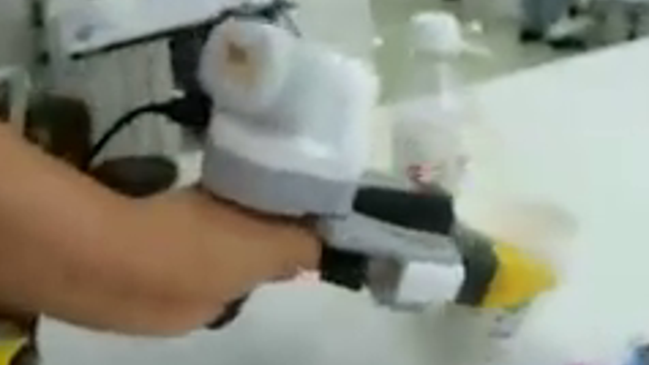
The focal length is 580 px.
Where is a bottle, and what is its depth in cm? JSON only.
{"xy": [434, 110], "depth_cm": 36.2}
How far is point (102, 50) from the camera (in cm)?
62.5
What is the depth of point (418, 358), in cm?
31.4
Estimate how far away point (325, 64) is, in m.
0.229
